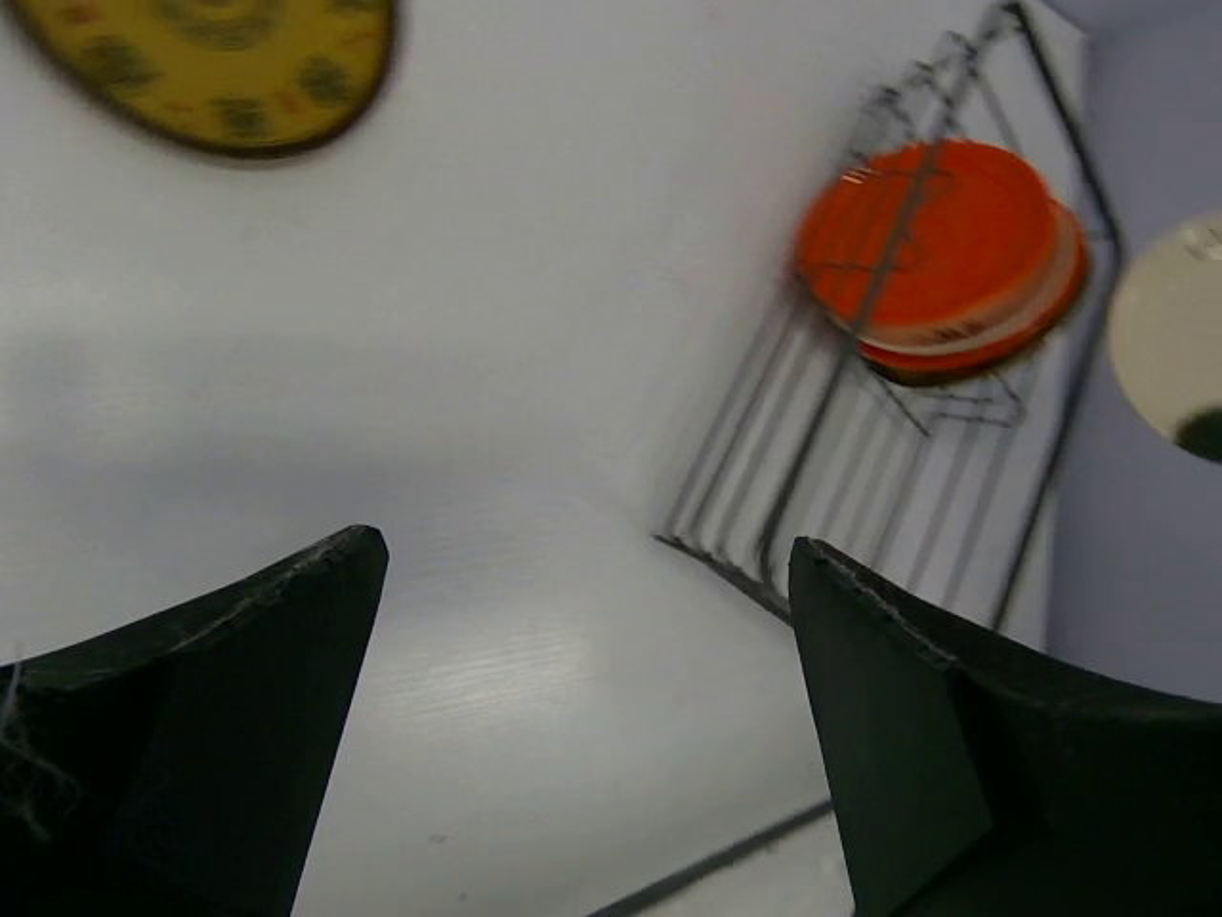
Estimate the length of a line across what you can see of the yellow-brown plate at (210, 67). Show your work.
Physical size ≈ 11.6 cm
Edges: (73, 79), (384, 79)
Size in the image = 384 - 73 = 311 px
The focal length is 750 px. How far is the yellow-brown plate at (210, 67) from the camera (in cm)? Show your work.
Distance = focal length × physical size / size in the image = 750 × 11.6 / 311 = 28.0 cm
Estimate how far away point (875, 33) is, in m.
0.541
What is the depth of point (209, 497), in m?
0.299
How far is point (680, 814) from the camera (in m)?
0.484
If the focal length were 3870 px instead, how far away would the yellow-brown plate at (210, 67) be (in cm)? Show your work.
Distance = focal length × physical size / size in the image = 3870 × 11.6 / 311 = 144.3 cm
